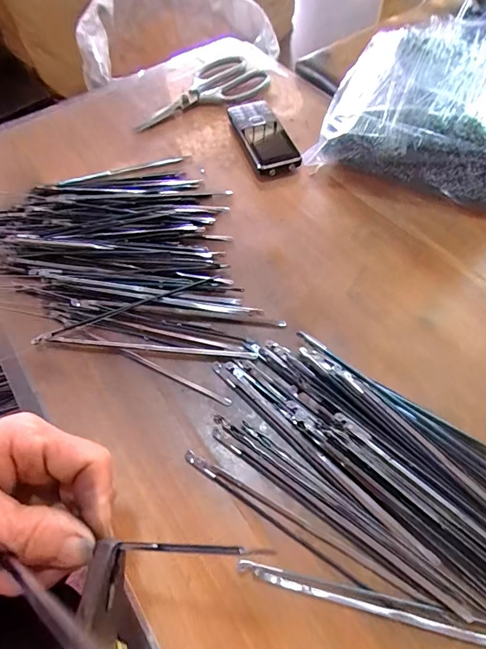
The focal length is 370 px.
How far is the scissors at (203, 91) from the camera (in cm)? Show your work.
Edges: (136, 127), (268, 87)
True size across the line of sight ≈ 18.2 cm
Apparent size = sqrt((268 - 136)^2 + (127 - 87)^2) = 138 px
Depth = focal length * true size / apparent size = 370 * 18.2 / 138 = 48.8 cm
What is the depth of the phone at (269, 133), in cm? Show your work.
Edges: (248, 102), (283, 172)
True size across the line of sight ≈ 9.4 cm
Apparent size = sqrt((283 - 248)^2 + (172 - 102)^2) = 78 px
Depth = focal length * true size / apparent size = 370 * 9.4 / 78 = 44.6 cm
